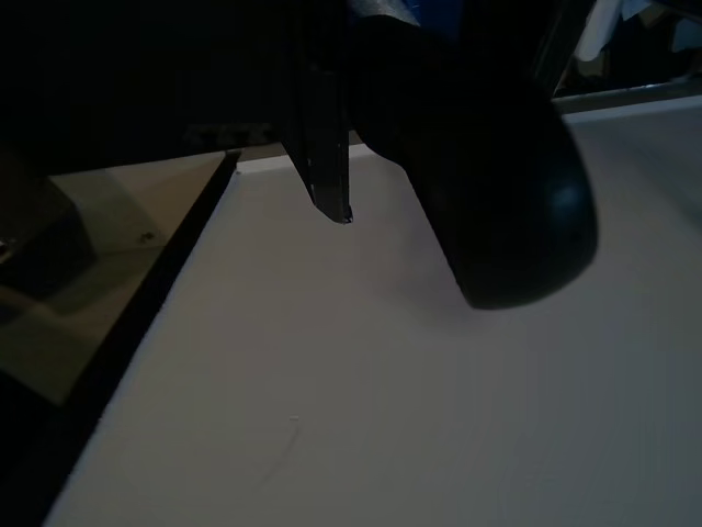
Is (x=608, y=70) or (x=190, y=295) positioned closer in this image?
(x=190, y=295)

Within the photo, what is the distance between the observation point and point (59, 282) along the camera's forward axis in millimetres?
838

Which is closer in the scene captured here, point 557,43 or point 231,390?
point 557,43

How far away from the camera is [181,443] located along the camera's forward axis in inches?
10.13

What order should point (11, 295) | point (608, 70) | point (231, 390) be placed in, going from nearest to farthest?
1. point (231, 390)
2. point (608, 70)
3. point (11, 295)

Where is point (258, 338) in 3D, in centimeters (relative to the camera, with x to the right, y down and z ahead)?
(-7.2, 5.1, 32.8)

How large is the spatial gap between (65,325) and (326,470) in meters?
0.876

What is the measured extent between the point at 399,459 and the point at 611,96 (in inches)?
27.33

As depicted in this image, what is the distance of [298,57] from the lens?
0.240ft

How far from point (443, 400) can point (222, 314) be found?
0.643 ft

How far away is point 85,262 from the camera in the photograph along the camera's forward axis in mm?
819

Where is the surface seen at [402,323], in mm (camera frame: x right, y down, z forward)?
(37, 39, 325)

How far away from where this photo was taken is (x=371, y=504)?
21.3cm

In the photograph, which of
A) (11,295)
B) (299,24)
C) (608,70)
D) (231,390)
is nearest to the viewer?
(299,24)

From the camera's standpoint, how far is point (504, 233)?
78 mm

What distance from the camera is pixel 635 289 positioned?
324 mm

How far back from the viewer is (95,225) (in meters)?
0.785

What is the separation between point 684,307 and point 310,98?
33.5 centimetres

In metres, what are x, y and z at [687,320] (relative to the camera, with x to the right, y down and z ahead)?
(0.227, 0.033, 0.292)

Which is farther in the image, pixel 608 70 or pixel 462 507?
pixel 608 70

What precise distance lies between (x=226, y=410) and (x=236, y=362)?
42 mm

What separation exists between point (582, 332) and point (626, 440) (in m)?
0.085

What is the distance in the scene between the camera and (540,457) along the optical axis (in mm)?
225
